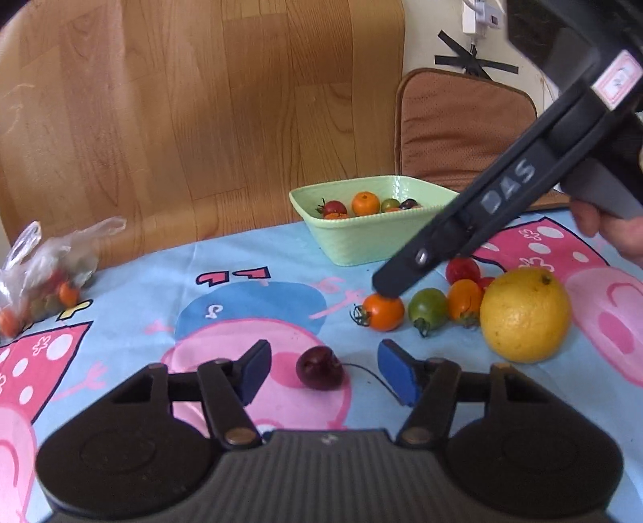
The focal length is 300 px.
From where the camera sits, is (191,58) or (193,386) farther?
(191,58)

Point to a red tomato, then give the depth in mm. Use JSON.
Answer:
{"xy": [461, 270], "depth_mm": 232}

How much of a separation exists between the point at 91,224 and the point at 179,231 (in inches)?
6.76

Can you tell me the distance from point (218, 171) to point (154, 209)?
0.121 metres

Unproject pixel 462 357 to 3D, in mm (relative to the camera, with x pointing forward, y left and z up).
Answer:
(181, -89, -53)

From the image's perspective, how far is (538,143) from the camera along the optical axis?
6.7 cm

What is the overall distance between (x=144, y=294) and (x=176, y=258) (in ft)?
0.273

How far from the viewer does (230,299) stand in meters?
0.262

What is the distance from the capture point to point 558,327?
140 millimetres

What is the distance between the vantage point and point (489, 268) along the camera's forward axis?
26.5cm

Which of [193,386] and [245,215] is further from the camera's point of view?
[245,215]

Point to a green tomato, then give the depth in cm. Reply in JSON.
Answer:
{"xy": [427, 307], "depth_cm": 19.7}

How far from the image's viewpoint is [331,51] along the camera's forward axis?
34.2 cm

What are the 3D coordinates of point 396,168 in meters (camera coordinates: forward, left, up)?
(0.476, -0.115, 0.184)

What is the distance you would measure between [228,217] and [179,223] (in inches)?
3.22

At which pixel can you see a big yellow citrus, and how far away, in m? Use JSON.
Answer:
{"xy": [525, 315], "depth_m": 0.147}

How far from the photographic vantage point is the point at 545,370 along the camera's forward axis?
6.15 inches

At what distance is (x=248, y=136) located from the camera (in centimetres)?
39.3

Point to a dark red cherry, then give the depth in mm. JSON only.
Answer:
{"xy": [318, 367], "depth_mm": 165}

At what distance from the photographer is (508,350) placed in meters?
0.157

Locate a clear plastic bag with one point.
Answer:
[44, 270]

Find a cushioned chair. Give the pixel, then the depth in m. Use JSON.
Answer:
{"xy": [461, 133], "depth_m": 0.460}

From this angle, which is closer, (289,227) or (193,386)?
(193,386)
